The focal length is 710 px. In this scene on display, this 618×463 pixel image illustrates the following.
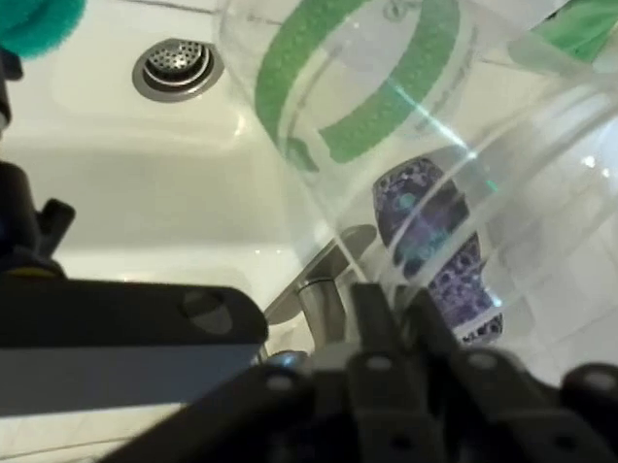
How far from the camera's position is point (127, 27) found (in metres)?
0.495

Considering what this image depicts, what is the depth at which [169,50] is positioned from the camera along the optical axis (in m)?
0.806

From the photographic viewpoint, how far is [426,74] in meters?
0.171

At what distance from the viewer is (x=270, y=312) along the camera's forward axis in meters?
1.019

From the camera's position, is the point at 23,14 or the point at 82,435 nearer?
the point at 23,14

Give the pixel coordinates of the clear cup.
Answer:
(438,120)

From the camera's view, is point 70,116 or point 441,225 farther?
point 70,116

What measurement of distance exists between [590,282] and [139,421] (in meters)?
0.965

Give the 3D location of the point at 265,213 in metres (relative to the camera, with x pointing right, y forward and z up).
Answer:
(-0.059, 0.955, 0.025)

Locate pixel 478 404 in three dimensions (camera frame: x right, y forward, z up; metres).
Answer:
(0.027, 0.115, -0.028)

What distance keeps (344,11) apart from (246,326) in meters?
0.119

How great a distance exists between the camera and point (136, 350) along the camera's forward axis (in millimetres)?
216

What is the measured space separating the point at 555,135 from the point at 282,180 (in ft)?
2.609

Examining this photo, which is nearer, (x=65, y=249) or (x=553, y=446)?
(x=553, y=446)

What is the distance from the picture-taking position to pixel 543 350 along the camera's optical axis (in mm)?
766

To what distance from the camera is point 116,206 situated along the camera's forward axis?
0.877 meters

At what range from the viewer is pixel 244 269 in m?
0.955

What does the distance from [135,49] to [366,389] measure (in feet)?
2.404
